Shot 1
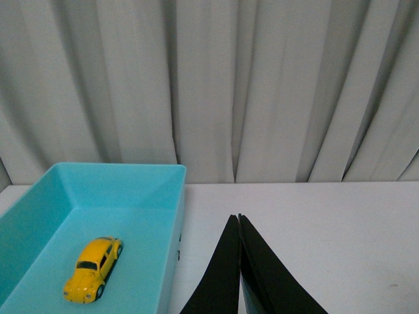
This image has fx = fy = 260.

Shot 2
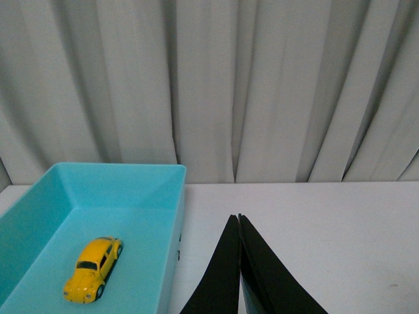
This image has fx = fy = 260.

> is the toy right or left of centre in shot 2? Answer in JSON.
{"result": "left"}
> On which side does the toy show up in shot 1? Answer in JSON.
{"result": "left"}
